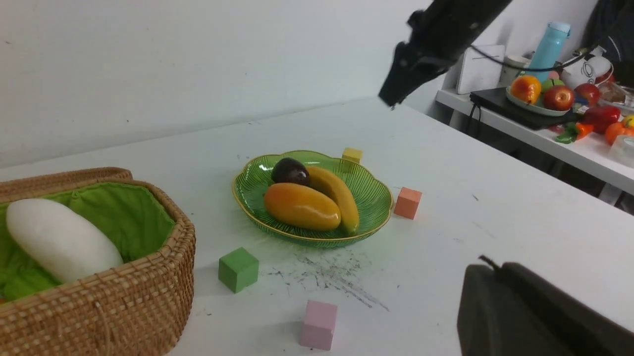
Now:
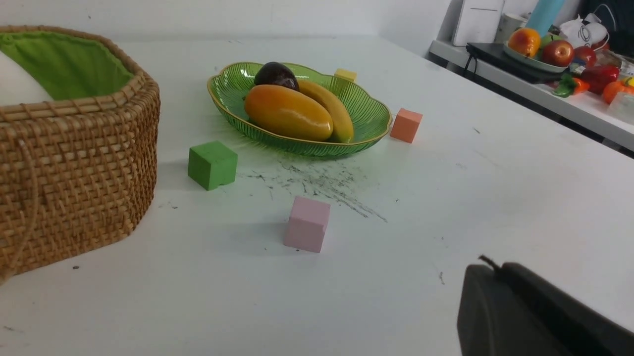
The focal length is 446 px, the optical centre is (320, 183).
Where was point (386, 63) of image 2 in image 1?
[392, 126]
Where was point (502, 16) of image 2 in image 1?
[505, 58]
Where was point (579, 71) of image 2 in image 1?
[582, 111]
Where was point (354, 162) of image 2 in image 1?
[361, 247]
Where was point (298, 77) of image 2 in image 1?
[310, 165]
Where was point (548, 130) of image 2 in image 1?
[546, 187]
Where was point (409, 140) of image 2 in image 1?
[411, 217]
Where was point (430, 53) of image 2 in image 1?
[436, 102]
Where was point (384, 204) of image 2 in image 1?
[388, 289]
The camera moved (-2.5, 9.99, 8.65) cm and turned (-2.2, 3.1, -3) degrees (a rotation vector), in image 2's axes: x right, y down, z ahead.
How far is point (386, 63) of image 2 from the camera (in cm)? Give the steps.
In image 1: (392, 126)
Lens distortion: small
With the camera's turn undone = (392, 126) rotated by (2.2, -3.1, 3) degrees = (371, 112)
Shift in y = 112 − 63 = 49 px
Pixels from centre = 112 − 183 = -71 px
Depth = (focal length × move down − pixels from centre × move ahead) ÷ shift = (446 × 9.99 − (-71) × 8.65) ÷ 49 = (4455.54 − (-614.15)) ÷ 49 = 5069.69 ÷ 49 = 103.5 cm
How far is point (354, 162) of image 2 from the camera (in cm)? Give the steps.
In image 1: (361, 247)
Lens distortion: small
With the camera's turn undone = (361, 247) rotated by (2.2, -3.1, 3) degrees = (334, 231)
Shift in y = 231 − 162 = 69 px
Pixels from centre = 231 − 183 = 48 px
Depth = (focal length × move down − pixels from centre × move ahead) ÷ shift = (446 × 9.99 − 48 × 8.65) ÷ 69 = (4455.54 − 415.2) ÷ 69 = 4040.34 ÷ 69 = 58.6 cm
